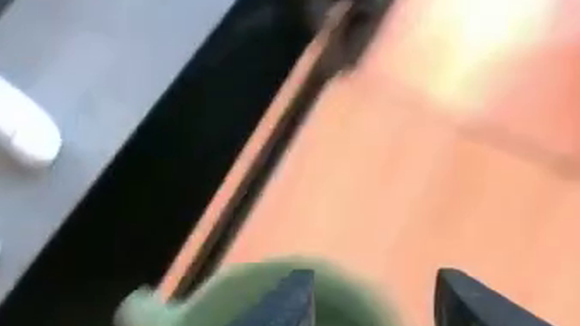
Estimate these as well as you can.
can u tell if the handle at column 146, row 314 is left or right of gripper
Use a full sentence.

The side of the gripper that the handle at column 146, row 314 is on is the left.

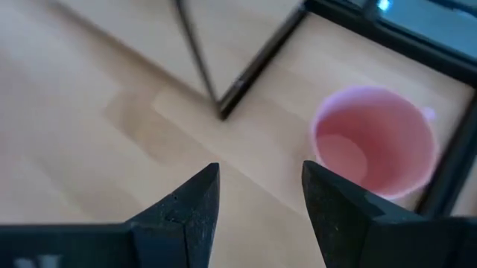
can u tell if the pink mug at column 358, row 122 is left or right of gripper
Use a full sentence.

The side of the gripper that the pink mug at column 358, row 122 is on is the right.

